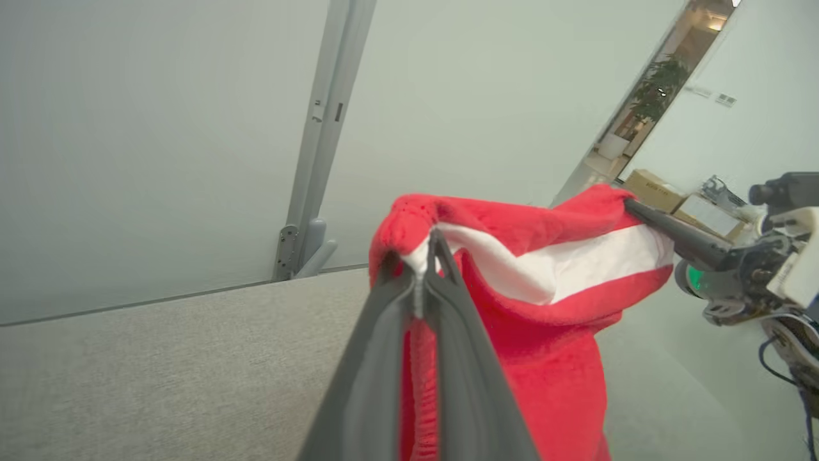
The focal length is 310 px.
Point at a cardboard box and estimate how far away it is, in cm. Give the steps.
Pixel: (658, 194)
Edges: (629, 176), (676, 206)
Apparent span = sqrt((676 - 629)^2 + (206 - 176)^2) = 56 px
Actual span ≈ 48.5 cm
Depth = focal length * actual span / apparent span = 310 * 48.5 / 56 = 268.5 cm
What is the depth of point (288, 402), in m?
0.235
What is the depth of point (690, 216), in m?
2.601
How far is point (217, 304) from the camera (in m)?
0.287
